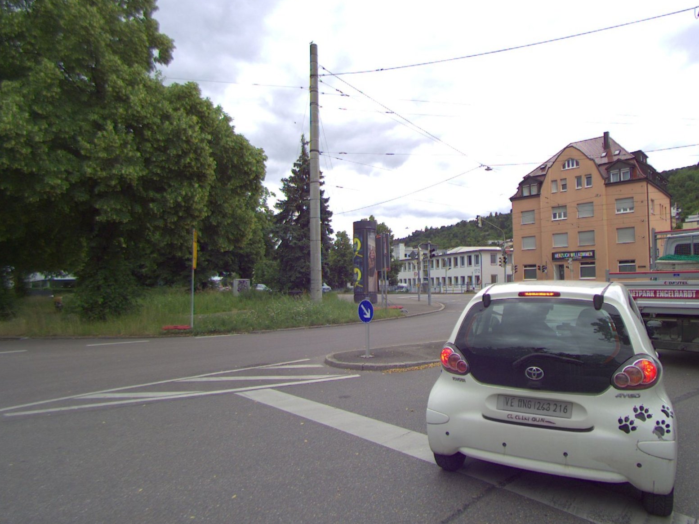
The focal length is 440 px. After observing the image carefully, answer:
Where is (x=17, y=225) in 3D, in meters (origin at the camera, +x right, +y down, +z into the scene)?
(-14.31, -1.52, 20.45)

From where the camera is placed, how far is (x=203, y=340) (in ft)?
39.9

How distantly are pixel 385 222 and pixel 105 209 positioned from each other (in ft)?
218

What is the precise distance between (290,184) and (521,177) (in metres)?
35.0

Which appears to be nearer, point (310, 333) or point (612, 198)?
point (310, 333)

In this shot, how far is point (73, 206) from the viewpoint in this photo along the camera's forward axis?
16.6 metres

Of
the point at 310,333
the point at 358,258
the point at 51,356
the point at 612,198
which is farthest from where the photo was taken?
the point at 612,198

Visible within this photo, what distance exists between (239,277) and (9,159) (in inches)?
801

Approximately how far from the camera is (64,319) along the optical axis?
16.4 metres

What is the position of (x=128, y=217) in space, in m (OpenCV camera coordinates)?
(-7.72, -1.51, 16.24)

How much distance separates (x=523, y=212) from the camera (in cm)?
5523

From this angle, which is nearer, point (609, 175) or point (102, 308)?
point (102, 308)

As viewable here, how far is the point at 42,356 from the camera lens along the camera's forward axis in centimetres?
974

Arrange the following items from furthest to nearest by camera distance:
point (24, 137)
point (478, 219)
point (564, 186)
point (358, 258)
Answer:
point (564, 186), point (478, 219), point (358, 258), point (24, 137)

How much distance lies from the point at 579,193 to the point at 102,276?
49186 millimetres

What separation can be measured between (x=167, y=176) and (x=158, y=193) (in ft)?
2.15

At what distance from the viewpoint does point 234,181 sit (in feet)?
62.5

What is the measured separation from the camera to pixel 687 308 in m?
6.41

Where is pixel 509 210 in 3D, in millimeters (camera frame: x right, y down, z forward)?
(20727, -6381, 55979)

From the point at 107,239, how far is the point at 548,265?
48285 mm

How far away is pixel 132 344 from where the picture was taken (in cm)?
1133

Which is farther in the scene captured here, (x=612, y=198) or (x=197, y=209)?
(x=612, y=198)

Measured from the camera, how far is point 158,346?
11.0m
